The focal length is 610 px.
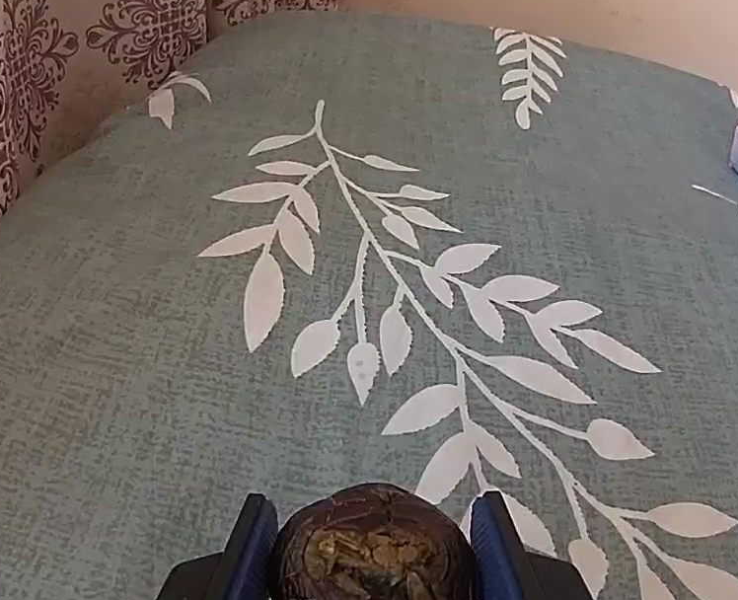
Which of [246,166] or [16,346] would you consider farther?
[246,166]

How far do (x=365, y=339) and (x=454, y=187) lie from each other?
0.13 meters

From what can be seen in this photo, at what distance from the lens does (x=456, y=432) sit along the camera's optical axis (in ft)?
0.70

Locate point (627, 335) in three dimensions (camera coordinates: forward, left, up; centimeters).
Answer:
(26.3, -11.9, -1.5)

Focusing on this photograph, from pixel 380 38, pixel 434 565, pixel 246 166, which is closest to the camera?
pixel 434 565

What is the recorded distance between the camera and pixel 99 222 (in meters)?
0.27

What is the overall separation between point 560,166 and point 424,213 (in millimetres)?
118

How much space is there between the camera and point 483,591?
0.325ft

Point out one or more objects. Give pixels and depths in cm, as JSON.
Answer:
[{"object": "rounded counter", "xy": [85, 345], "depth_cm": 21.1}]

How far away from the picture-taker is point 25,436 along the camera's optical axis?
6.92 inches

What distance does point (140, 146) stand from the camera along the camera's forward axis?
329mm

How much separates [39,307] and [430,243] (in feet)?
0.59

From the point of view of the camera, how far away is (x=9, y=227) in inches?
10.00

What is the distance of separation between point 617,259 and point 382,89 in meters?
0.22

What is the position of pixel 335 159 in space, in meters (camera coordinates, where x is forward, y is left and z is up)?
(0.340, 0.019, 0.080)

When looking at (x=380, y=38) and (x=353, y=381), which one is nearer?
(x=353, y=381)

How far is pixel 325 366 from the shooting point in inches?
9.06

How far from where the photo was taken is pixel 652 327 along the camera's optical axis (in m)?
0.27
